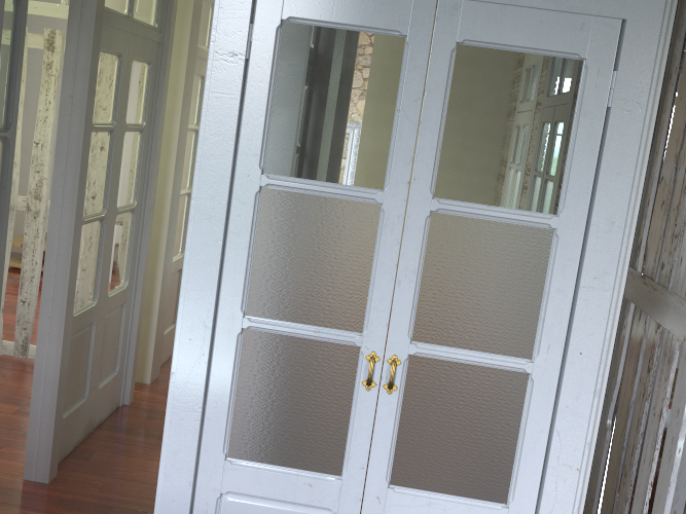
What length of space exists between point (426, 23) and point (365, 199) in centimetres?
53

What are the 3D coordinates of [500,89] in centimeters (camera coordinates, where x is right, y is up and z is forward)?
(45, 48, 259)

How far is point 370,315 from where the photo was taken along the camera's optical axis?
8.84 feet

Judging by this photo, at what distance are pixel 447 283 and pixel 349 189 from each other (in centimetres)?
40

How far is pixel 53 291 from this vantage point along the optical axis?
13.1 feet

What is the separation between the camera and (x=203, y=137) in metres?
2.66

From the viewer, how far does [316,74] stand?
2624mm

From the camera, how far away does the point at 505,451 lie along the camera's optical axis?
8.98 feet

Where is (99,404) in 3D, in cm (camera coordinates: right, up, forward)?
(-131, -79, 486)

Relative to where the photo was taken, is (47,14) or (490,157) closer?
(490,157)

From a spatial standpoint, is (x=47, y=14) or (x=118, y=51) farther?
(x=47, y=14)

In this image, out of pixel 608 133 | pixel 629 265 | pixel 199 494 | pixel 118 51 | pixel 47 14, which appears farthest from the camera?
pixel 47 14

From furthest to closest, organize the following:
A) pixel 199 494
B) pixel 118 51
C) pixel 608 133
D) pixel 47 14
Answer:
pixel 47 14, pixel 118 51, pixel 199 494, pixel 608 133

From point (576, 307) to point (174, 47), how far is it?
11.7 ft

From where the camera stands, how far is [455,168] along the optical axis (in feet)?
8.64

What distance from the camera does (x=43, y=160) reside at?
5.62 meters

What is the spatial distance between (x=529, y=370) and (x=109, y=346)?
2890 millimetres

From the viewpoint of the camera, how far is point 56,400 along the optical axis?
4064 millimetres

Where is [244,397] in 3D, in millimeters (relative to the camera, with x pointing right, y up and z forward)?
(-301, -427, 2773)

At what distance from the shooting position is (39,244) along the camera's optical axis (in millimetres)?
5702

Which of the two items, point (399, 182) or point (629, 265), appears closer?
point (399, 182)

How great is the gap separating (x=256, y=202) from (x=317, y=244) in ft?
0.72

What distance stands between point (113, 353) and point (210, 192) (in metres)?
2.62
